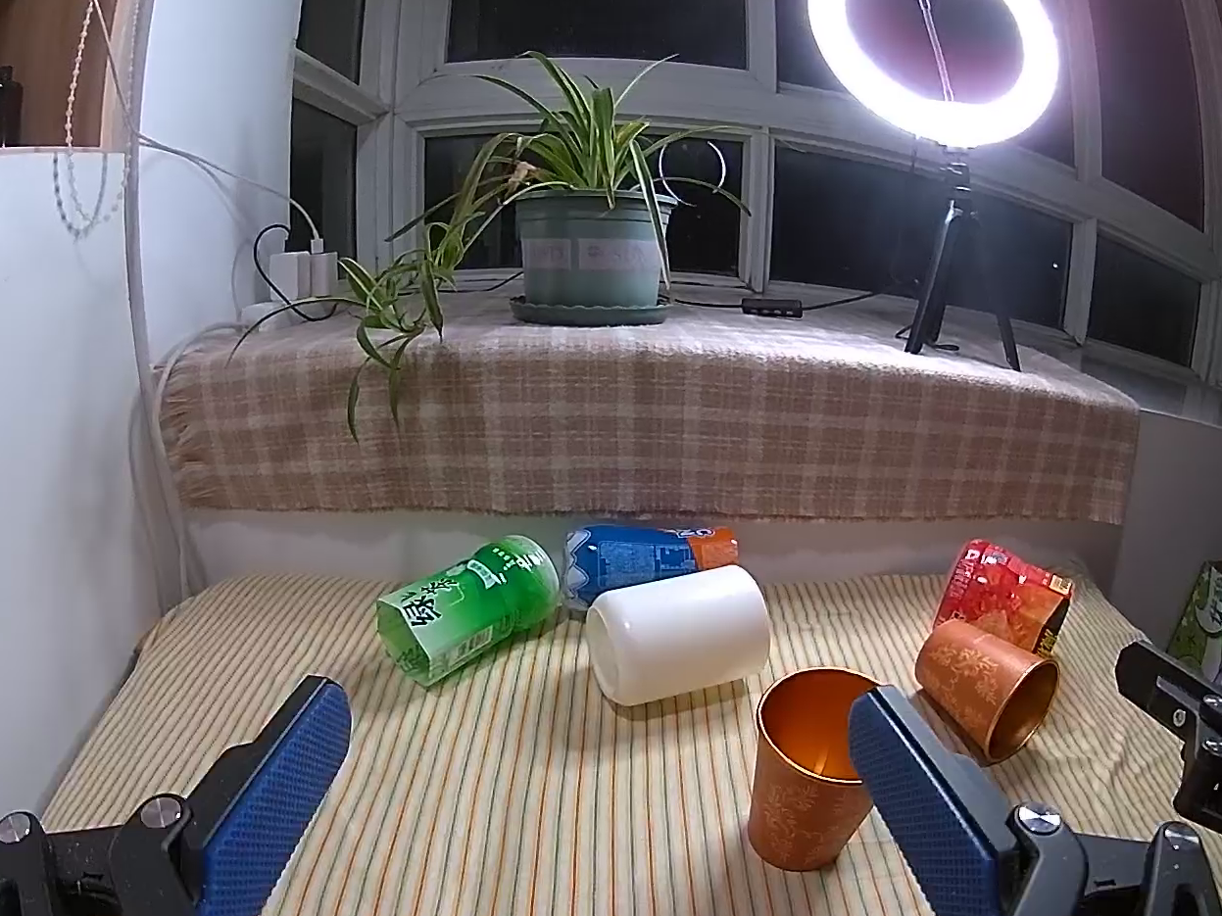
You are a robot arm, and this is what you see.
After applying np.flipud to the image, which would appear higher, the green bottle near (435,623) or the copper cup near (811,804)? The copper cup
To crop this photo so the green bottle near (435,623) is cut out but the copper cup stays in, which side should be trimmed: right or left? Left
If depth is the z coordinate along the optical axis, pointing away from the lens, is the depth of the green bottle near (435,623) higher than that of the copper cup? Yes
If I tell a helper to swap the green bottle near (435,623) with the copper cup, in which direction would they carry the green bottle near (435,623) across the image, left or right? Right
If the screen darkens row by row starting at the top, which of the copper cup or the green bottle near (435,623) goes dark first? The green bottle
